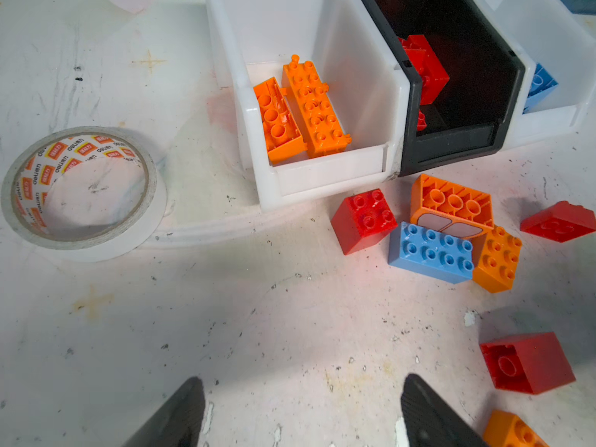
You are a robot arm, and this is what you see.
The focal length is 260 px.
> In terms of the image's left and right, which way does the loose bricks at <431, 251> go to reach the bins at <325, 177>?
left
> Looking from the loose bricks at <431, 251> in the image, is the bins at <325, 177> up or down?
up
